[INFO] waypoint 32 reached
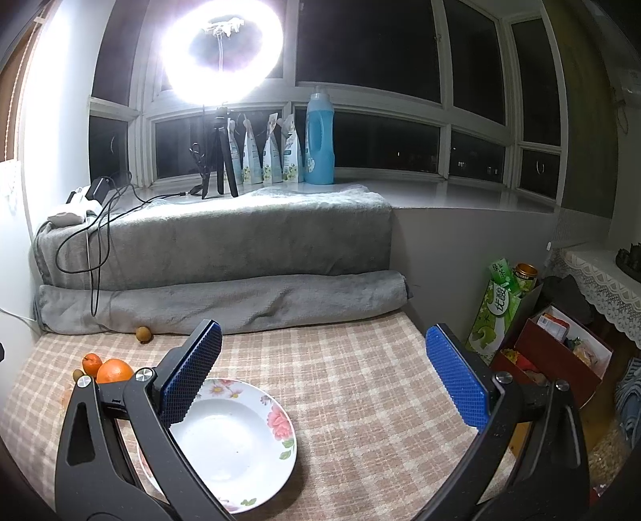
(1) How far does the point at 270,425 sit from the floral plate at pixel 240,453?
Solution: roughly 0.05 metres
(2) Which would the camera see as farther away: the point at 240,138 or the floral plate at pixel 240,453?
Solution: the point at 240,138
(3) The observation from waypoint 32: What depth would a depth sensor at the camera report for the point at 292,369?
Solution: roughly 0.32 metres
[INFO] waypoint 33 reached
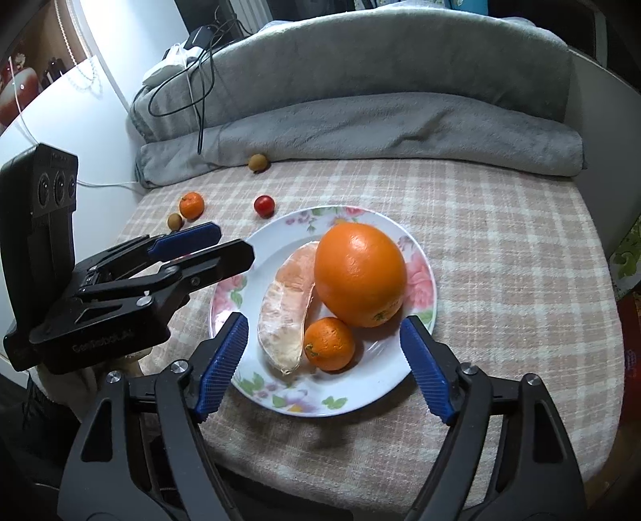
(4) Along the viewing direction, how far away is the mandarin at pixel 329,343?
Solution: roughly 0.15 metres
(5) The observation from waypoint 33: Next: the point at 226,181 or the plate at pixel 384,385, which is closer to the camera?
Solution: the plate at pixel 384,385
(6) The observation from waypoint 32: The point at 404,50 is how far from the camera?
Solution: roughly 0.97 metres
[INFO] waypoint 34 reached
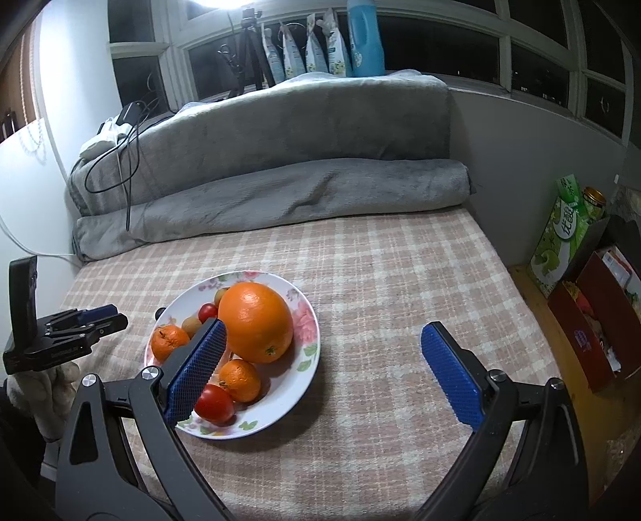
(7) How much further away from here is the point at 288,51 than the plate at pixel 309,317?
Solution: roughly 0.31 metres
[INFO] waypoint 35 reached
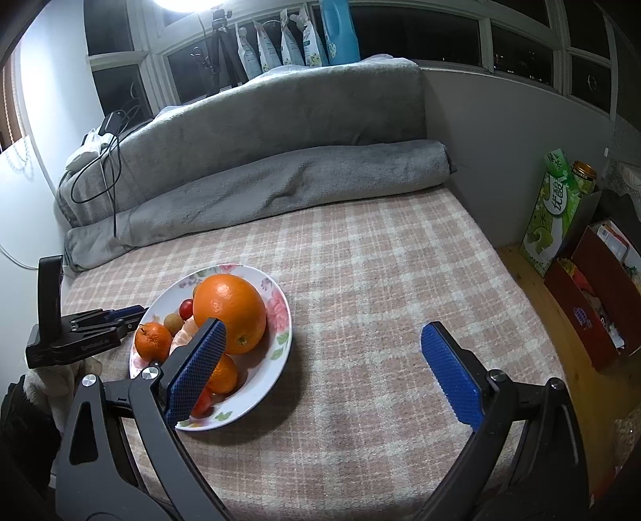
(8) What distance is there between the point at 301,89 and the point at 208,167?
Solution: roughly 0.19 metres
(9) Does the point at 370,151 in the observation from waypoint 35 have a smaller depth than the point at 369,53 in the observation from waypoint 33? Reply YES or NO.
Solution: NO
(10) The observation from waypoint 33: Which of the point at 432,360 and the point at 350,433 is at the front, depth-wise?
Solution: the point at 432,360
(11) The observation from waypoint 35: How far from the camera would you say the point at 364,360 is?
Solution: roughly 0.19 metres
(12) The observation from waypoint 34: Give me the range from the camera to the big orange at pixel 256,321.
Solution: roughly 0.17 metres
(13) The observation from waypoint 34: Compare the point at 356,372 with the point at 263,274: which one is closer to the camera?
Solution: the point at 356,372
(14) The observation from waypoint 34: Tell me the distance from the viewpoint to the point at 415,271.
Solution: roughly 0.27 metres
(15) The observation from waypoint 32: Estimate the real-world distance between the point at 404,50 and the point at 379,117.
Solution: roughly 0.47 metres
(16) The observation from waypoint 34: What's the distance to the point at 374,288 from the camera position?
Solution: roughly 0.26 metres
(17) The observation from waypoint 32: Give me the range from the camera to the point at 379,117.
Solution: roughly 1.10 metres
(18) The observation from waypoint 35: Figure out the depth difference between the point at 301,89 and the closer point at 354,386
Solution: roughly 0.12 metres
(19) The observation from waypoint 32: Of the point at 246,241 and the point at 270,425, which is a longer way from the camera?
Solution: the point at 246,241
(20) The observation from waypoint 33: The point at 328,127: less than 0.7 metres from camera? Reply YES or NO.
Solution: YES
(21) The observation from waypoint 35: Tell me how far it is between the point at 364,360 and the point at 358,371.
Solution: roughly 0.01 metres
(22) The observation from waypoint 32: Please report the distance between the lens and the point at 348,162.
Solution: roughly 1.16 metres
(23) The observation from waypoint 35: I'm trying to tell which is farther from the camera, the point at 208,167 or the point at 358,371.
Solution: the point at 208,167
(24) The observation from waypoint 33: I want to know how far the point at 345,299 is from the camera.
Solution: roughly 0.15 metres
